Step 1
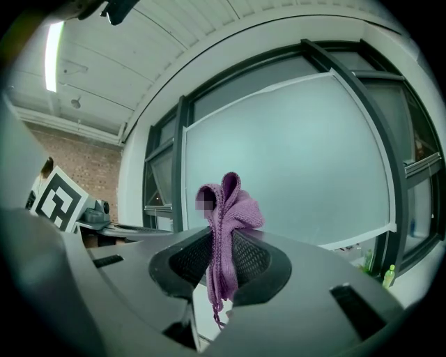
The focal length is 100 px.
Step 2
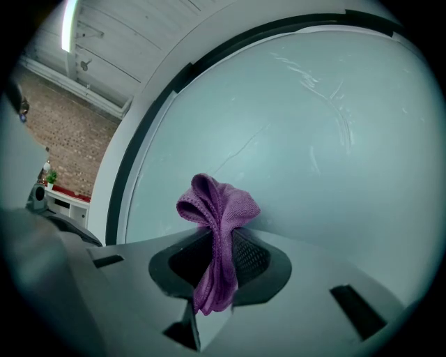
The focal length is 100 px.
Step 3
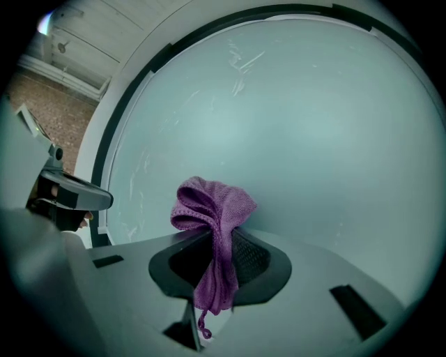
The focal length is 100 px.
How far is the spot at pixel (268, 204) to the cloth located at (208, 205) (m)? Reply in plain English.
The spot at pixel (268, 204) and the cloth located at (208, 205) sit about 0.066 m from each other.
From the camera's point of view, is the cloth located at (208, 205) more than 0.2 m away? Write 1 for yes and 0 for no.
0
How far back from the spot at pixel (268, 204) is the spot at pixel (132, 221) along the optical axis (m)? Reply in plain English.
Taking the spot at pixel (268, 204) as the reference, the spot at pixel (132, 221) is farther away by 0.132 m.
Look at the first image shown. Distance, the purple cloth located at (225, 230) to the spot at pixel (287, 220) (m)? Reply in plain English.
As the crow flies, the purple cloth located at (225, 230) to the spot at pixel (287, 220) is 0.633 m.
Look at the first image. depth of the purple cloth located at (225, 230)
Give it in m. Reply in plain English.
From the lens, the purple cloth located at (225, 230) is about 0.094 m away.
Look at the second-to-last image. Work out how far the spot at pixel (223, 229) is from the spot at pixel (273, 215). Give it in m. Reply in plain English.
The segment joining the spot at pixel (223, 229) and the spot at pixel (273, 215) has a length of 0.056 m.
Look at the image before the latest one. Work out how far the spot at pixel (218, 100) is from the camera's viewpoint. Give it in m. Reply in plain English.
Measured from the camera, the spot at pixel (218, 100) is 0.253 m away.
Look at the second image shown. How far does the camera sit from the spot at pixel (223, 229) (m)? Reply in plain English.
The spot at pixel (223, 229) has a depth from the camera of 0.093 m.
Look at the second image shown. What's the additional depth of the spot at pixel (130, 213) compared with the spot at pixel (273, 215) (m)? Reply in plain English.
The extra depth of the spot at pixel (130, 213) over the spot at pixel (273, 215) is 0.344 m.
